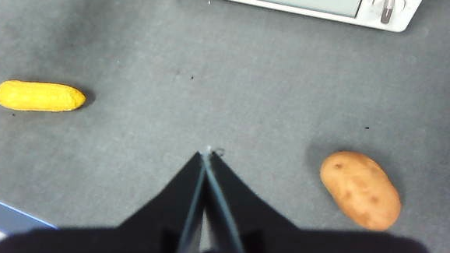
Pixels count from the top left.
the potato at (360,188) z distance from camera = 37.4 centimeters
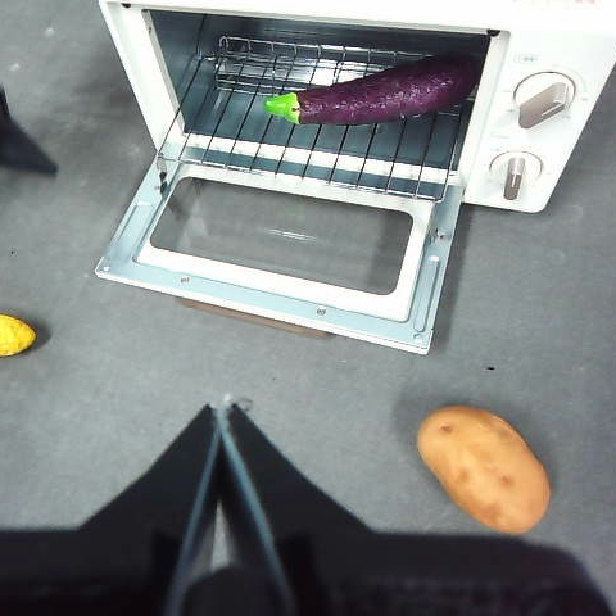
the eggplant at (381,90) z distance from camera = 46.5 centimeters
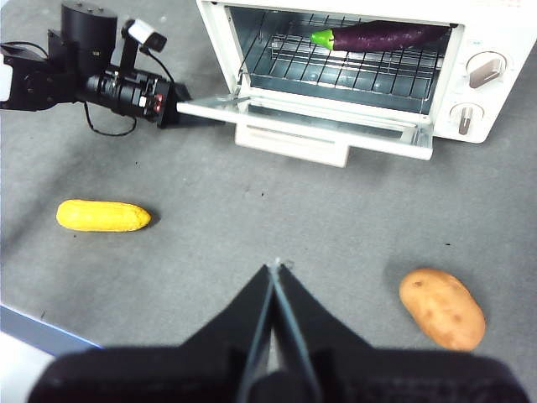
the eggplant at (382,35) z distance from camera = 50.2 centimeters
